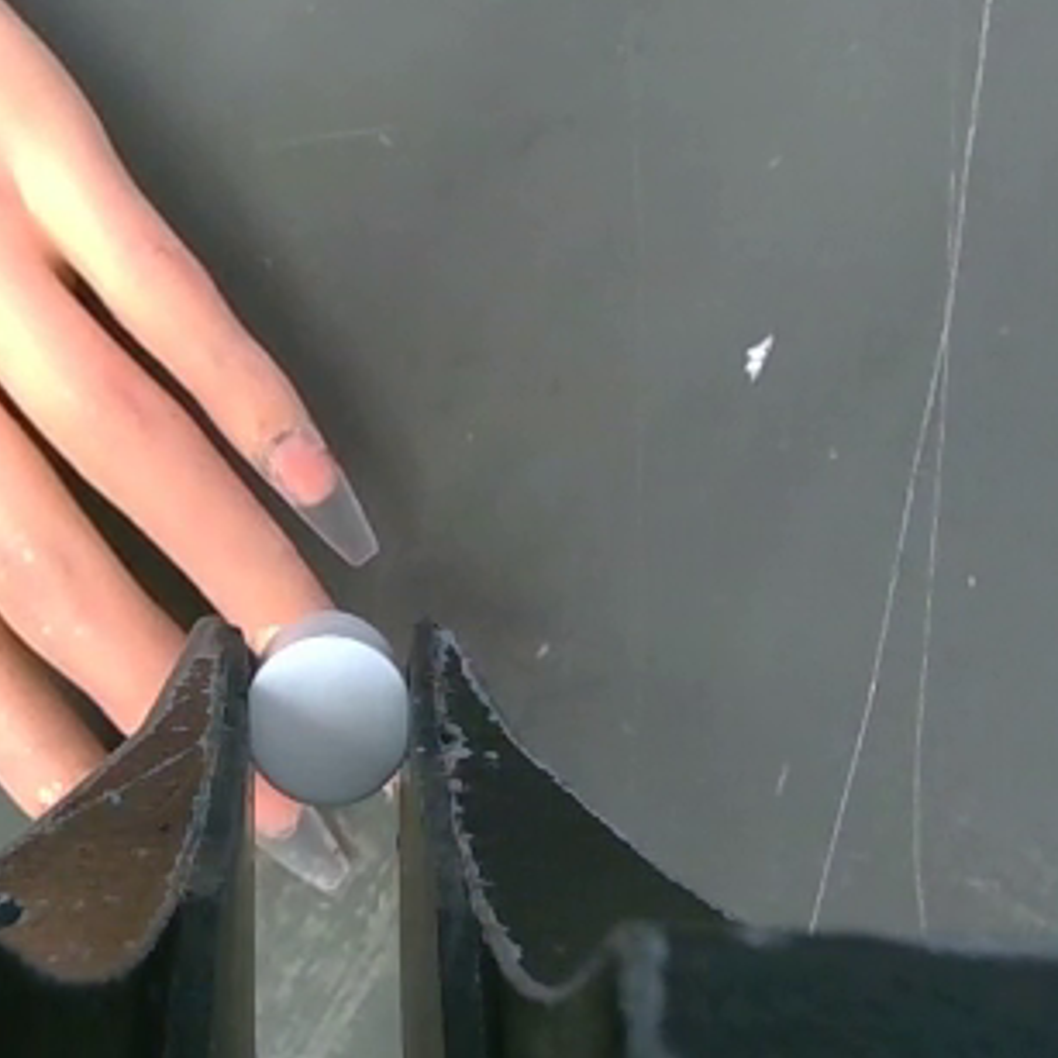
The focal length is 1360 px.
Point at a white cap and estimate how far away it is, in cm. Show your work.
Position in the image: (329, 701)
Edge pixels: (249, 709), (404, 709)
Span in pixels = 404 − 249 = 155 px
Real span ≈ 1.4 cm
Distance = focal length × real span ÷ span in pixels = 1360 × 1.4 ÷ 155 = 12.3 cm
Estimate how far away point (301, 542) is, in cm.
20.3
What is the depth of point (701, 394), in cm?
19.5
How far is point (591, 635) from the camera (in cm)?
19.4
